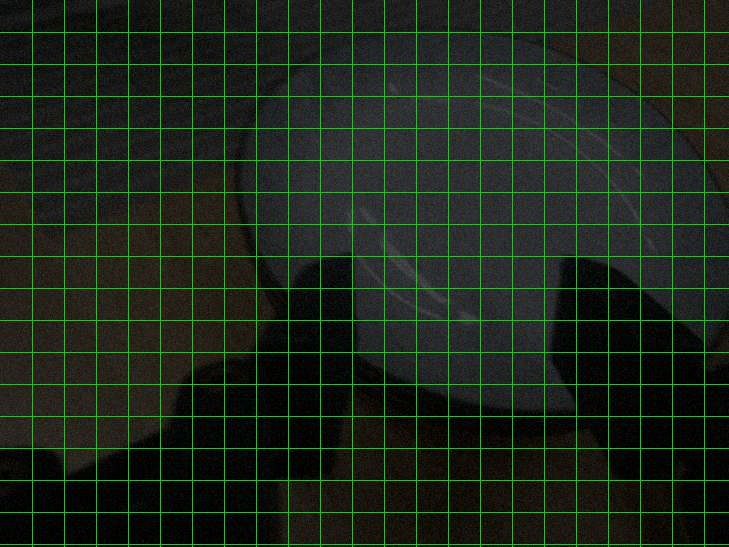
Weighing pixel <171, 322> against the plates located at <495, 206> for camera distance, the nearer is pixel <171, 322>.
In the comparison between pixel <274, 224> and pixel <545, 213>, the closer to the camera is pixel <274, 224>.
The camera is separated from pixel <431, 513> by 15.5 cm.
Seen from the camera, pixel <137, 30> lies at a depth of 28.7 cm.
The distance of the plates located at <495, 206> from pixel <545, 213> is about 2.3 cm.
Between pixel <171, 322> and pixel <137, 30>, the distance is 19.1 cm.
